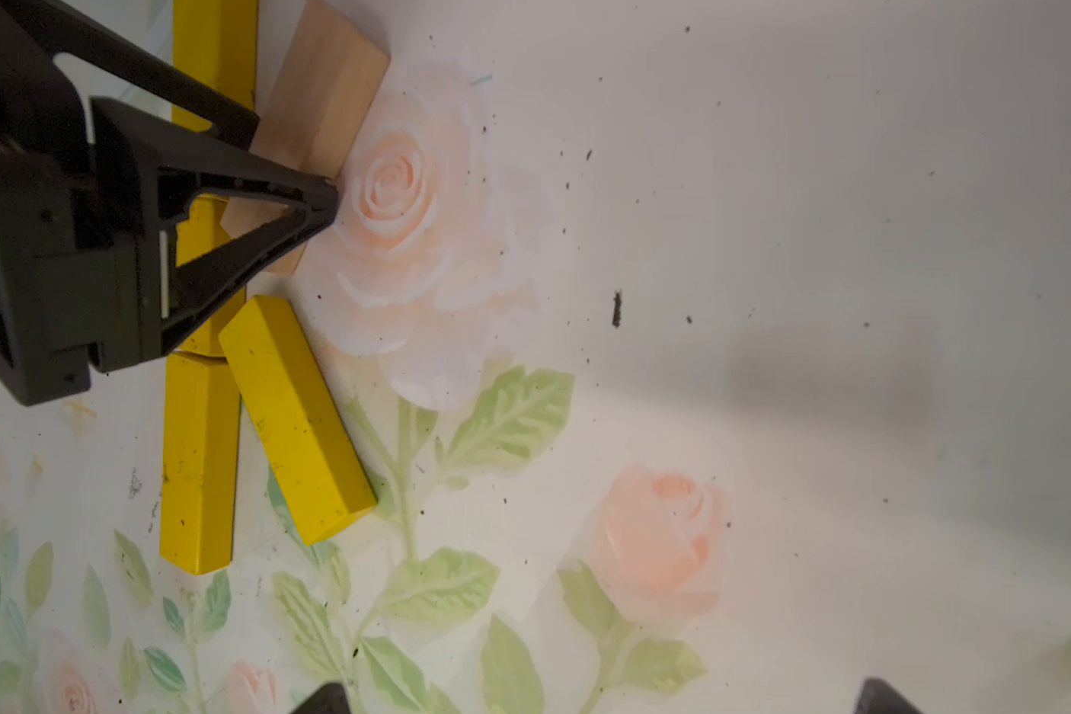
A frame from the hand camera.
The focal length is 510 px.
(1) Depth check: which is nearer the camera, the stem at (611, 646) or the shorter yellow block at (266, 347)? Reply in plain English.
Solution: Between the stem at (611, 646) and the shorter yellow block at (266, 347), the one closer to the camera is the stem.
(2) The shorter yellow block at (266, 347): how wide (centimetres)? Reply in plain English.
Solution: In reality, the shorter yellow block at (266, 347) is 3.4 cm wide.
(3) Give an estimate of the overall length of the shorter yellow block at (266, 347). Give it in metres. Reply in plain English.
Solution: The estimated length of the shorter yellow block at (266, 347) is 0.094 m.
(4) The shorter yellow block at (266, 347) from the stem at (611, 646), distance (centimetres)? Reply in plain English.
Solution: Between the shorter yellow block at (266, 347) and the stem at (611, 646), the distance is 17.0 cm.
